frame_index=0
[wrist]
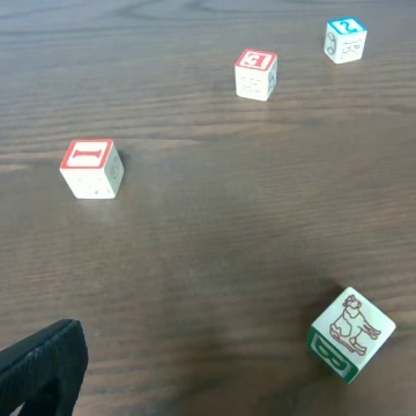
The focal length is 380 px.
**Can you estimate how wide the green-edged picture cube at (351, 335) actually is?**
about 4 centimeters

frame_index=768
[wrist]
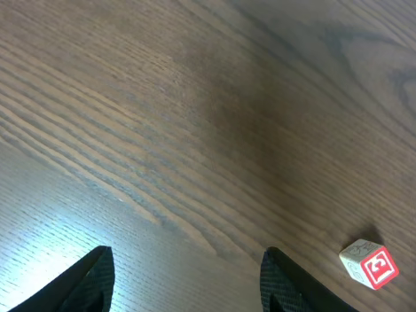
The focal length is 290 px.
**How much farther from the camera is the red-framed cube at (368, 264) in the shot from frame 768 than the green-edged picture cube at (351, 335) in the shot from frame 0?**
8 centimeters

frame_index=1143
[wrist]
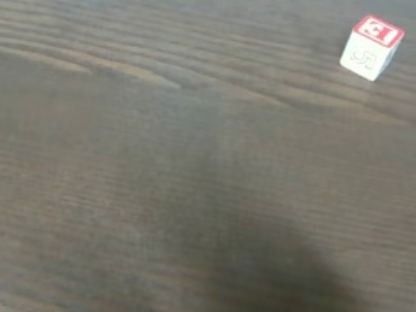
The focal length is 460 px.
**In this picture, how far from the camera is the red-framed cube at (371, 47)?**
about 32 centimeters

